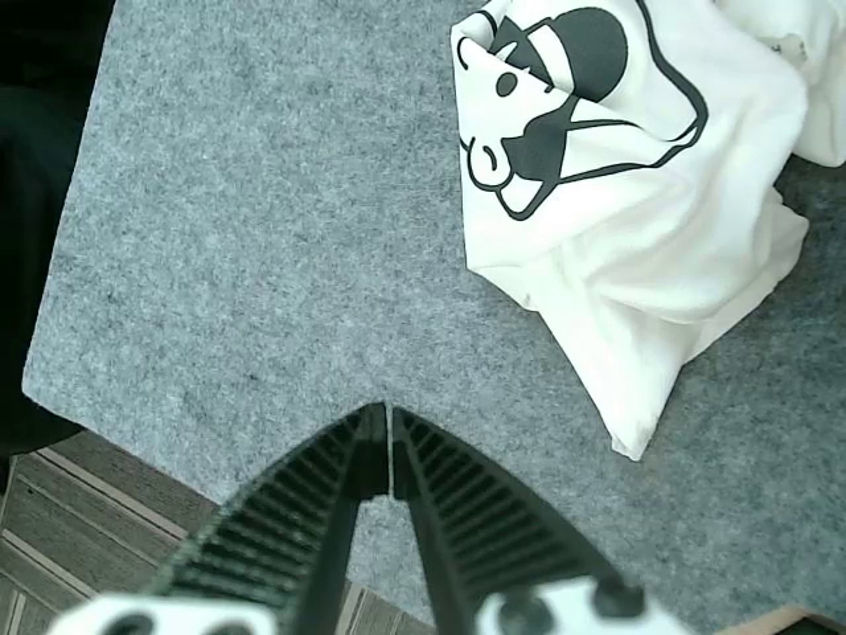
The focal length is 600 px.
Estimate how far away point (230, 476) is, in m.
0.338
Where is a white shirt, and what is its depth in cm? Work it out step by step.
Position in the image: (621, 199)
Endpoints: (464, 230), (807, 230)
Span in pixels = 807 − 464 = 343 px
Physical span ≈ 13.3 cm
Depth = focal length × physical span ÷ span in pixels = 600 × 13.3 ÷ 343 = 23.3 cm
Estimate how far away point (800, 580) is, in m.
0.245
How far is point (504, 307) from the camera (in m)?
0.283
